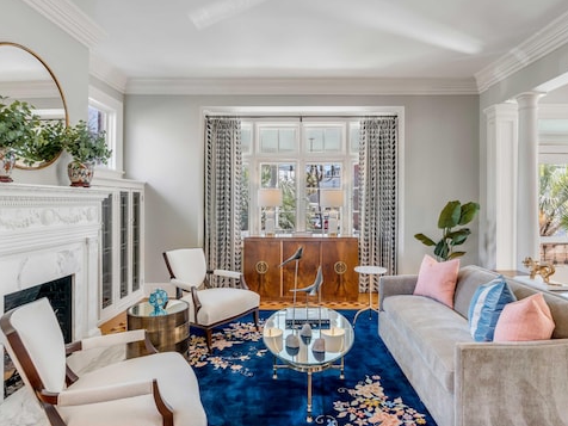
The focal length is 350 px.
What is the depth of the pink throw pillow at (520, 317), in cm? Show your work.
Edges: (495, 325), (555, 325)
Actual size ≈ 32.8 cm
Size in the image = 555 - 495 = 60 px
Distance = focal length × actual size / size in the image = 350 × 32.8 / 60 = 191.3 cm
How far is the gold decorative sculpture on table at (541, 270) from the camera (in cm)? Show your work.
Edges: (522, 263), (555, 272)
Actual size ≈ 25.5 cm
Size in the image = √((555 - 522)² + (272 - 263)²) = 34 px
Distance = focal length × actual size / size in the image = 350 × 25.5 / 34 = 262.5 cm
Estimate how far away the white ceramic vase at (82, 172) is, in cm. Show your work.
Edges: (79, 161), (79, 187)
Actual size ≈ 22.3 cm
Size in the image = 187 - 161 = 26 px
Distance = focal length × actual size / size in the image = 350 × 22.3 / 26 = 300.2 cm
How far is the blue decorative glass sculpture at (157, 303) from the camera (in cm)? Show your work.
Edges: (158, 288), (158, 315)
Actual size ≈ 21.3 cm
Size in the image = 315 - 288 = 27 px
Distance = focal length × actual size / size in the image = 350 × 21.3 / 27 = 276.1 cm
